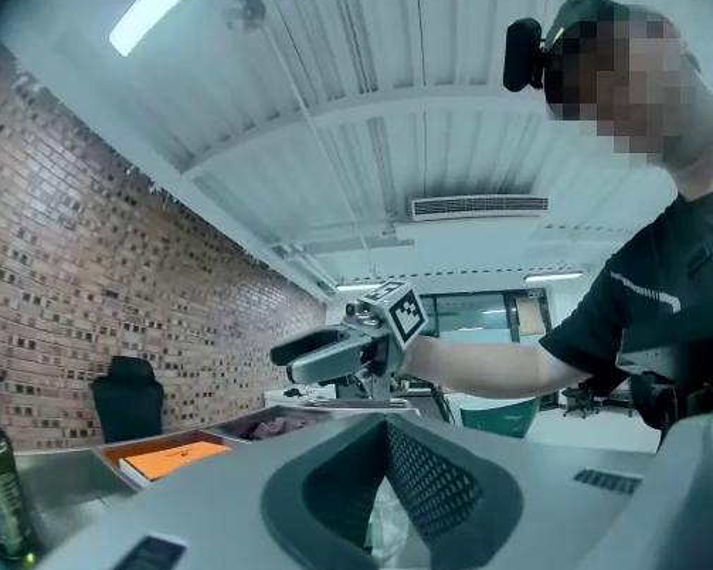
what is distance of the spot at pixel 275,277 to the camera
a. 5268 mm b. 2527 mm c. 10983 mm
a
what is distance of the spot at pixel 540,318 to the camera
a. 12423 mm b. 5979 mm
b
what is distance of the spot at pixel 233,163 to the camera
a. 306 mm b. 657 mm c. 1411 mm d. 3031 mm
d
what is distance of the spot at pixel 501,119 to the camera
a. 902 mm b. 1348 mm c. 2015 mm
c
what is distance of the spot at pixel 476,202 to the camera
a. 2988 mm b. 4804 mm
a
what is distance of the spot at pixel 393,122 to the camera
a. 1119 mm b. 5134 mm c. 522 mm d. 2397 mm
d
